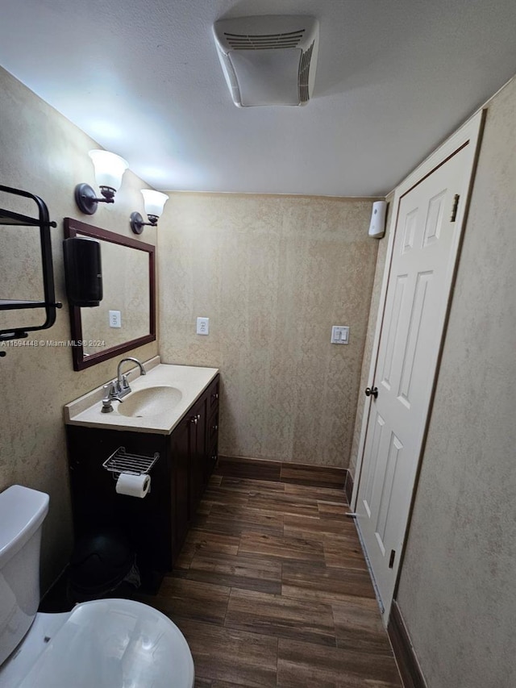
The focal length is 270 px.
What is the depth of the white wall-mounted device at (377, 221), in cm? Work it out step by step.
Edges: (381, 200), (375, 238)
Physical size ~ 26.3 cm
Size in the image = sqrt((381 - 375)**2 + (238 - 200)**2) = 38 px
Distance from the camera = focal length * physical size / size in the image = 270 * 26.3 / 38 = 186.9 cm
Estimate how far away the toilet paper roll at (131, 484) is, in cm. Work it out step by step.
Edges: (115, 485), (150, 485)
Physical size ~ 15.6 cm
Size in the image = 150 - 115 = 35 px
Distance from the camera = focal length * physical size / size in the image = 270 * 15.6 / 35 = 120.3 cm
